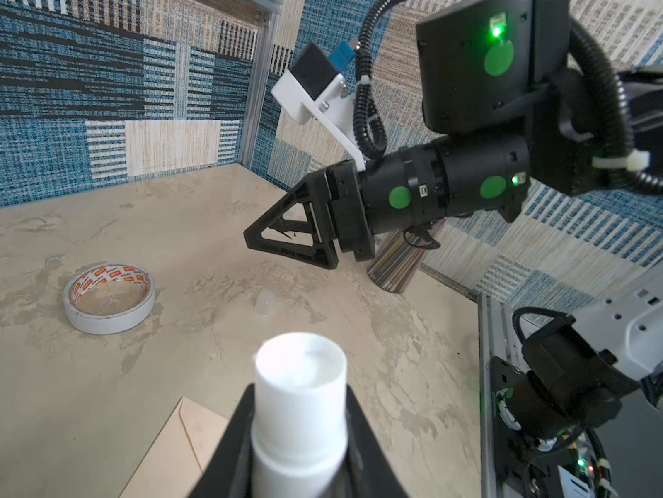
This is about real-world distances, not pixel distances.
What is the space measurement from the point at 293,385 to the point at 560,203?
686 mm

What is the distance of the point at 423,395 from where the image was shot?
0.399 meters

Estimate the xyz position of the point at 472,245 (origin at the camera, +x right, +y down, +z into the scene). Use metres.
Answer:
(0.312, -0.008, 0.671)

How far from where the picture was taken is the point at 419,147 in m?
0.212

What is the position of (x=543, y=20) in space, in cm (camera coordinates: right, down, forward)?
(11.5, -11.7, 16.3)

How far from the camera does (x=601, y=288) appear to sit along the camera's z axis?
0.607 m

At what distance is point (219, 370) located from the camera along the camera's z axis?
30.9 centimetres

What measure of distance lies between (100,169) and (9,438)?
0.457 metres

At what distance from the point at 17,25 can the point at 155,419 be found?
512 mm

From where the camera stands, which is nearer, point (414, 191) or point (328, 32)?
point (414, 191)

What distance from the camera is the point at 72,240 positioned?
0.363 m

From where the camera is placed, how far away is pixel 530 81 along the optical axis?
0.587 feet

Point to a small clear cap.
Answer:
(265, 301)

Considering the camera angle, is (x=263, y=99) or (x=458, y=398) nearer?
(x=458, y=398)

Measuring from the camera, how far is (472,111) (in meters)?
0.177

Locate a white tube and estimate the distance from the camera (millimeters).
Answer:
[301,379], 66 millimeters

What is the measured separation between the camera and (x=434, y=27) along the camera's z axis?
6.34 inches

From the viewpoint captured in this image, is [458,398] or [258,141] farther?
[258,141]

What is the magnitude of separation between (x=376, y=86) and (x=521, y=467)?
2.144 ft
